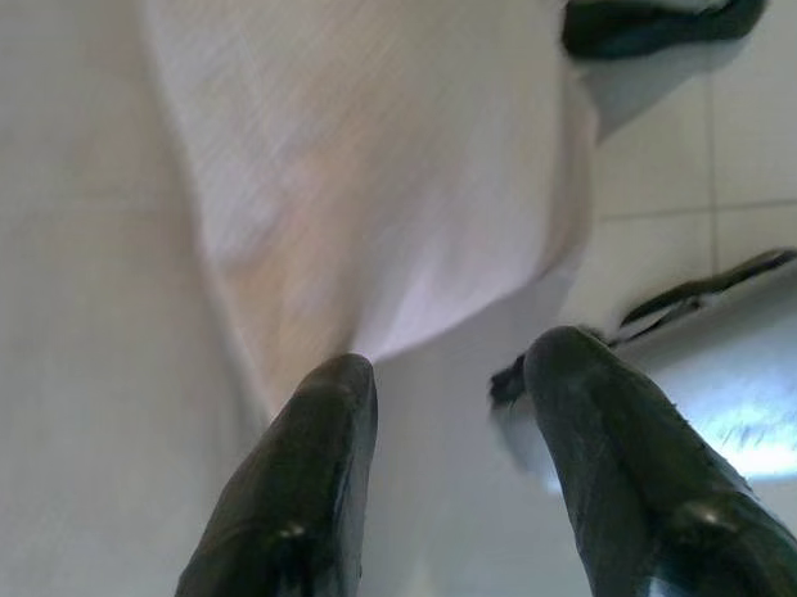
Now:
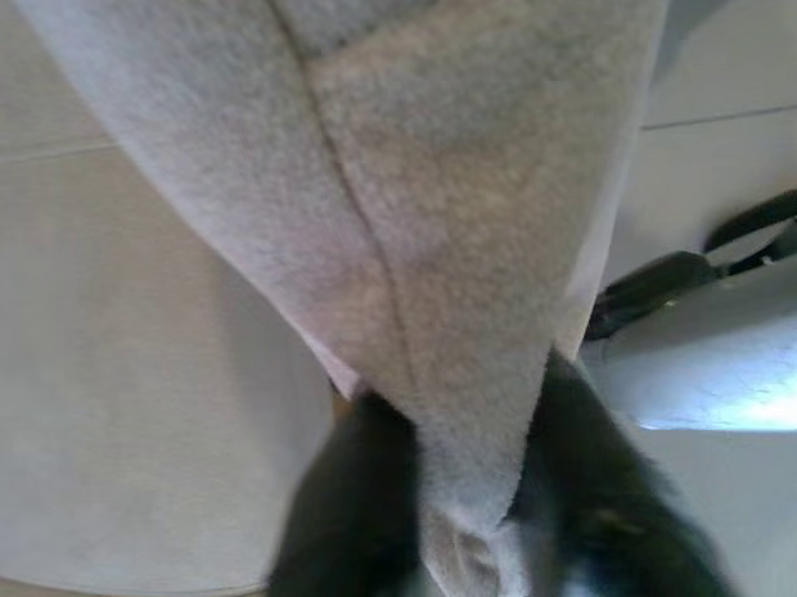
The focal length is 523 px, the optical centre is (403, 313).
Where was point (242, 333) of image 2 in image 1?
[163, 386]
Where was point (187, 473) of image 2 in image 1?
[92, 535]
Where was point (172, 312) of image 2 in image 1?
[95, 364]
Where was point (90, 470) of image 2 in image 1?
out of view
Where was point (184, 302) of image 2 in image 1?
[107, 354]
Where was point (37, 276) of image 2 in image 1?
out of view
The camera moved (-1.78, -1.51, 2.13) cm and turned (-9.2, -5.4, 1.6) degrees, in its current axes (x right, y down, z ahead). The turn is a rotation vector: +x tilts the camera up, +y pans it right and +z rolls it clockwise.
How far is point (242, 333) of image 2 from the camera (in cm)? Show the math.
In image 1: (163, 386)
Lens distortion: small
Corrected for the turn = (163, 386) rotated by (9.2, 5.4, -1.6) degrees = (223, 306)
Shift in y = 306 − 333 = -27 px
Pixels from centre = 306 − 313 = -7 px
Depth = (focal length × move down − pixels from centre × move ahead) / shift = (523 × (-1.51) − (-7) × 2.13) / (-27) = (-789.73 − (-14.91)) / (-27) = -774.82 / (-27) = 28.7 cm
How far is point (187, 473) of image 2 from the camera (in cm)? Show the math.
In image 1: (92, 535)
Lens distortion: small
Corrected for the turn = (92, 535) rotated by (9.2, 5.4, -1.6) degrees = (174, 441)
Shift in y = 441 − 473 = -32 px
Pixels from centre = 441 − 313 = 128 px
Depth = (focal length × move down − pixels from centre × move ahead) / shift = (523 × (-1.51) − 128 × 2.13) / (-32) = (-789.73 − 272.64) / (-32) = -1062.37 / (-32) = 33.2 cm
